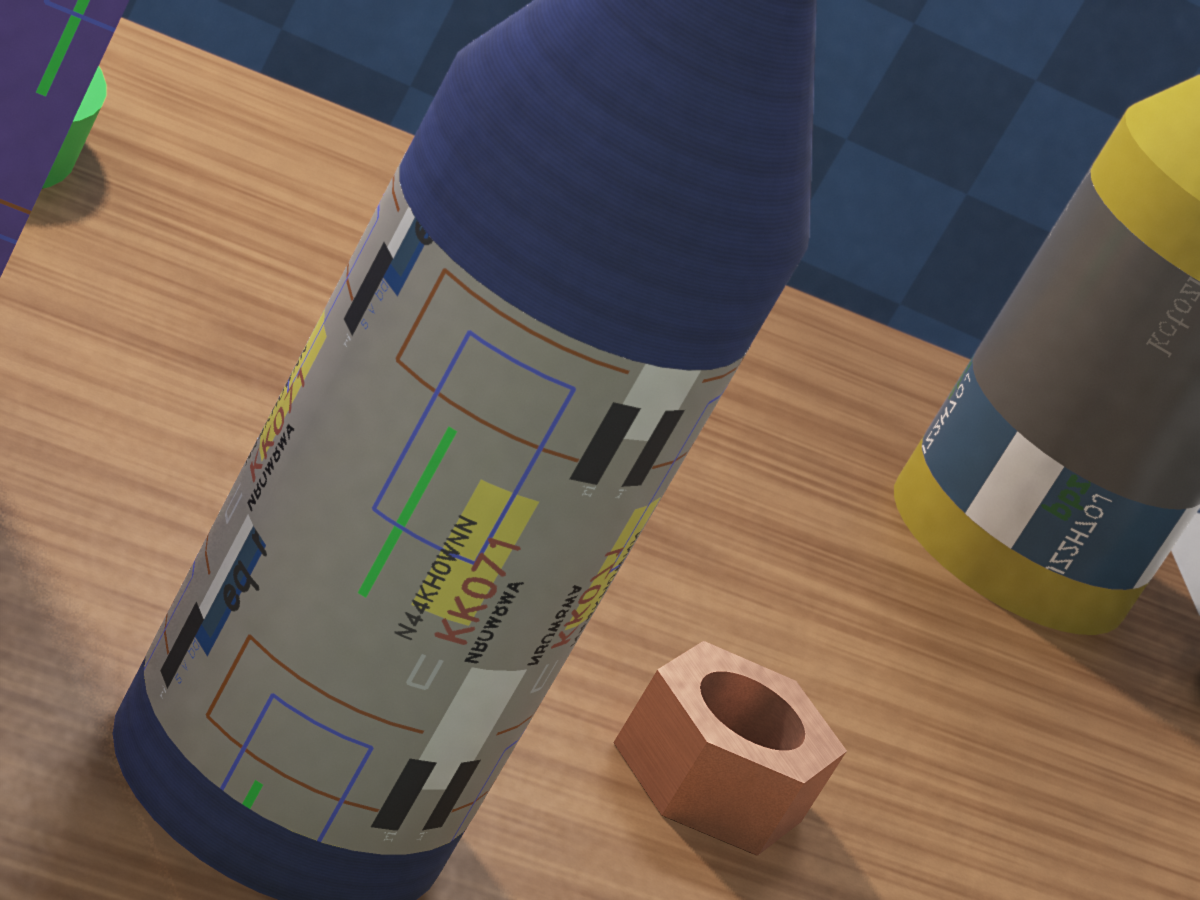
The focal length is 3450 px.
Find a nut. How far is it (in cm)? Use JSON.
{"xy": [729, 747], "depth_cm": 69.7}
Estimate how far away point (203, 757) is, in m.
0.61
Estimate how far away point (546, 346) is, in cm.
56.5
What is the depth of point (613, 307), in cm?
56.2
